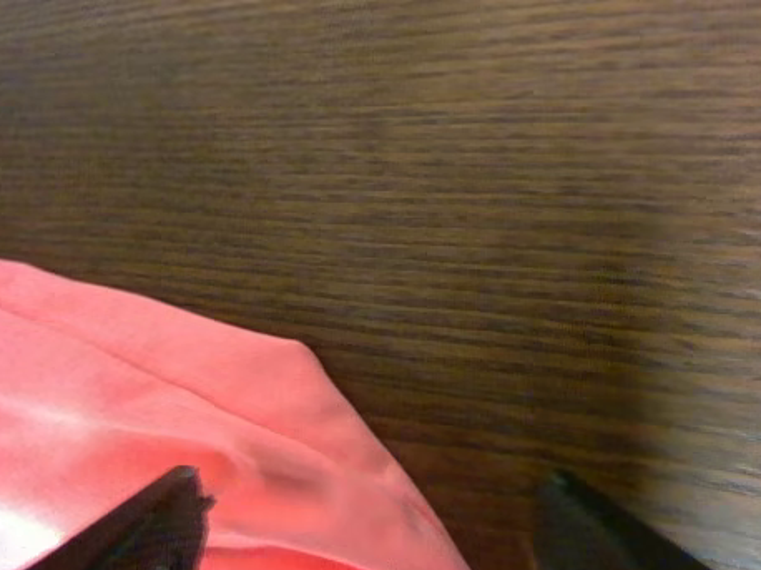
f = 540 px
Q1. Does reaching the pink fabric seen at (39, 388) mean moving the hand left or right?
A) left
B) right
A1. A)

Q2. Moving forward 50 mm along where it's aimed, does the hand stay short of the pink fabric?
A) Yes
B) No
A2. B)

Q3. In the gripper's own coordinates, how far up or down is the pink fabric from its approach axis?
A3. 2 mm up.

